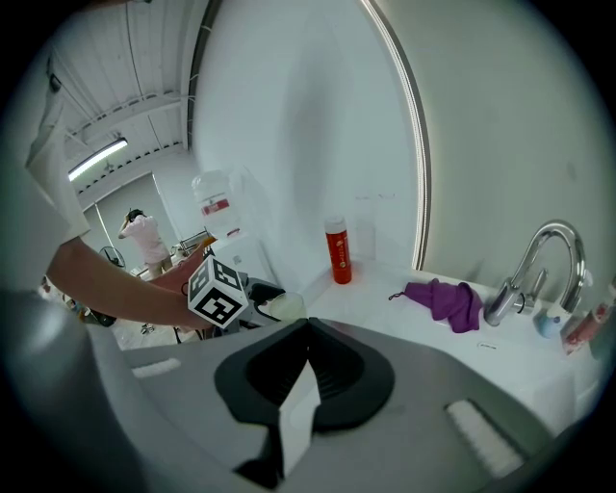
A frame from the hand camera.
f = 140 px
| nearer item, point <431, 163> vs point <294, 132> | Point <431, 163> |
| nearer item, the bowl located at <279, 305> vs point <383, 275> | The bowl located at <279, 305> |
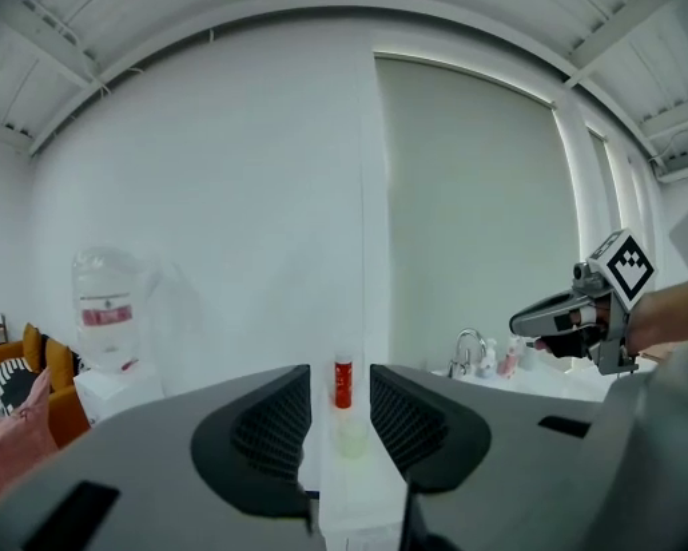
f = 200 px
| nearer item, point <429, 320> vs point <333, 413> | Point <333, 413> |
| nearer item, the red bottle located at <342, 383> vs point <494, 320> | The red bottle located at <342, 383> |
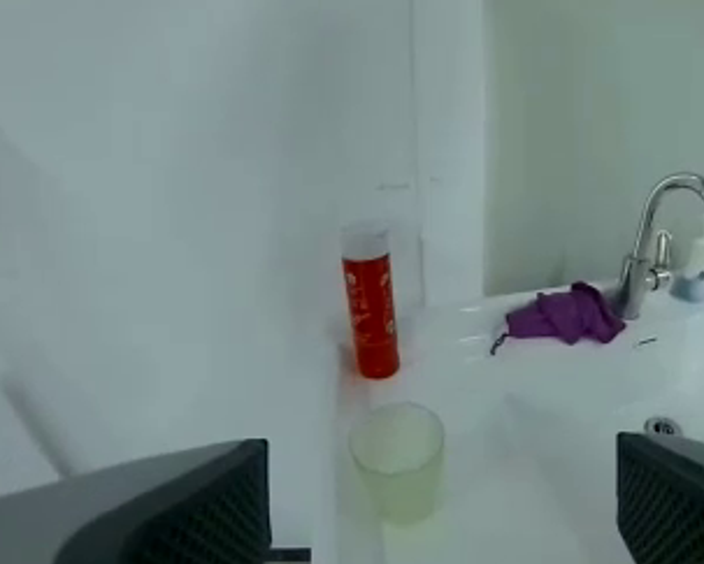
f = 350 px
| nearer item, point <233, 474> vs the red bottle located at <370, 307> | Point <233, 474> |
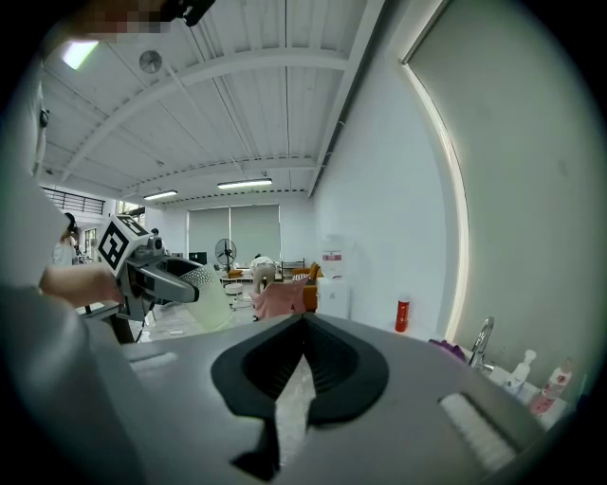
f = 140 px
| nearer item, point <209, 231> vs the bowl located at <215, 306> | The bowl located at <215, 306> |
